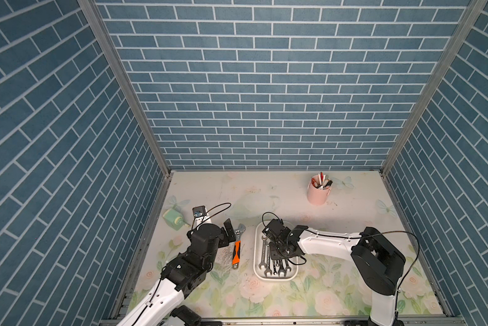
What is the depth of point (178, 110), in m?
1.00
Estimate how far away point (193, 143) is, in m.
1.13
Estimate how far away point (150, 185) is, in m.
1.12
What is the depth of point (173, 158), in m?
1.22
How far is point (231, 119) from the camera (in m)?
1.03
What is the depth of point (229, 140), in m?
1.12
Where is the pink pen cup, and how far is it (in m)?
(317, 195), 1.036 m
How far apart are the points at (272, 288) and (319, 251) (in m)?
0.33
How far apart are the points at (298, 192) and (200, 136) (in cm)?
54.9
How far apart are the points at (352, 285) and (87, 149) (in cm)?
101.5
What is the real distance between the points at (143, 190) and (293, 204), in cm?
69.3
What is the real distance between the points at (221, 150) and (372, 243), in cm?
85.5
